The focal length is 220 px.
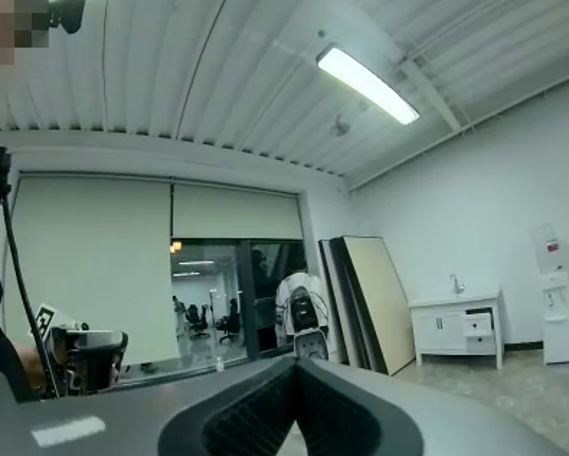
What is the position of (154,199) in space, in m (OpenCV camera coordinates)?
(-1.480, -0.343, 2.331)

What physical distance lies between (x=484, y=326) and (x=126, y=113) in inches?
160.13

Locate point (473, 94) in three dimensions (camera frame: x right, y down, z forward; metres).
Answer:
(2.174, -1.650, 1.885)

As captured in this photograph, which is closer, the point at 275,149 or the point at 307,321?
the point at 307,321

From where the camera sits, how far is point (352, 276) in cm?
269.6

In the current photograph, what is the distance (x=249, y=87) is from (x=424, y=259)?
118.03 inches

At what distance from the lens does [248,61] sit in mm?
1601

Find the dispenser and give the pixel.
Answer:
[552, 305]

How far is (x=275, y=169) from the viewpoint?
3059mm

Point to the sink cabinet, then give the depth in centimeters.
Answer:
[450, 325], 192.4 centimeters

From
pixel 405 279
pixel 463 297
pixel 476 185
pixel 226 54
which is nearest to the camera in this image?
pixel 226 54

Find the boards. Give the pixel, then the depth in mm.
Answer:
(369, 305), 2452 mm

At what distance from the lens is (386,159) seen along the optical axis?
3150mm

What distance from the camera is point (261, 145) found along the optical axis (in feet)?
8.971

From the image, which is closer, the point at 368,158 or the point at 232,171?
the point at 232,171

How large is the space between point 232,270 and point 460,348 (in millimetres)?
2894

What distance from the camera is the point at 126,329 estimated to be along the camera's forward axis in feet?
5.822

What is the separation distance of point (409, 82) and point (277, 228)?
7.866 feet

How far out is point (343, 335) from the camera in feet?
8.502

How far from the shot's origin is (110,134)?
1966 millimetres
